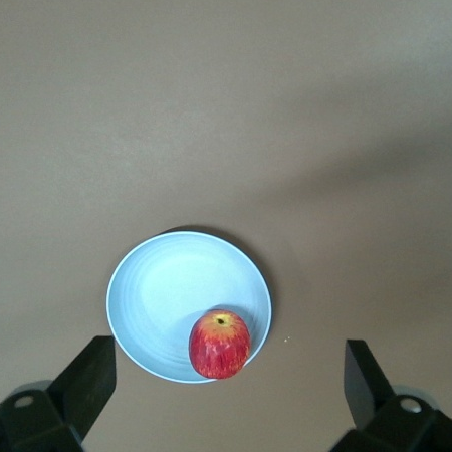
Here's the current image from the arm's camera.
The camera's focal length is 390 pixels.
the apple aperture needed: 70 millimeters
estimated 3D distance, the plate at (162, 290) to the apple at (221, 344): 104 millimeters
